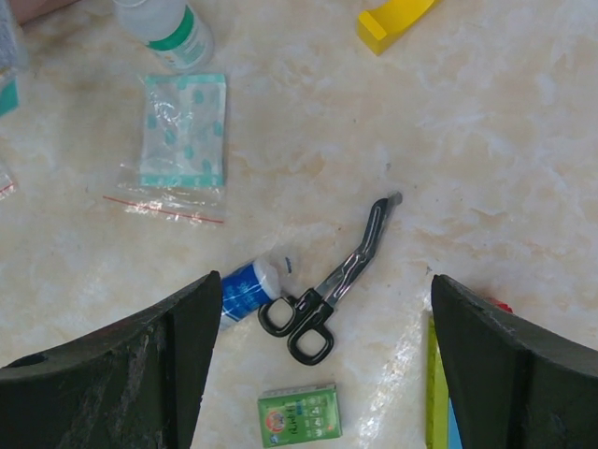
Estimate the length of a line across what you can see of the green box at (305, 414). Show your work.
Physical size ≈ 5.8 cm
Edge pixels: (260, 420), (338, 410)
Size in the image = √((338 − 260)² + (420 − 410)²) = 79 px
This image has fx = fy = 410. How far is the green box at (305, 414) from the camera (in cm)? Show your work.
Depth = focal length × physical size ÷ size in the image = 410 × 5.8 ÷ 79 = 30.1 cm
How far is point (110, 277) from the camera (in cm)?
32.0
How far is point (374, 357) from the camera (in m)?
0.31
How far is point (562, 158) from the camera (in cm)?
30.5
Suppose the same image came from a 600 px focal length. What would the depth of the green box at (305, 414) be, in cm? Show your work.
Depth = focal length × physical size ÷ size in the image = 600 × 5.8 ÷ 79 = 44.1 cm
